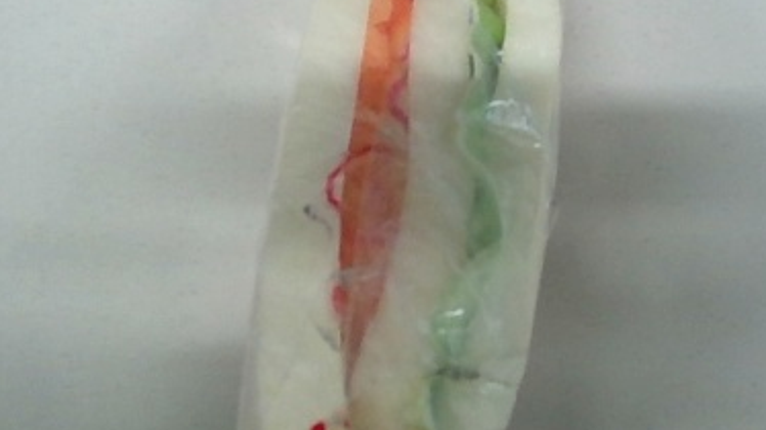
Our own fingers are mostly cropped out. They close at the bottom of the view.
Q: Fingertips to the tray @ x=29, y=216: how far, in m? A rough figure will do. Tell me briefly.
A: About 0.13 m.
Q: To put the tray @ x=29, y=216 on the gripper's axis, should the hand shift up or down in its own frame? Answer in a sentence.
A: It's up.
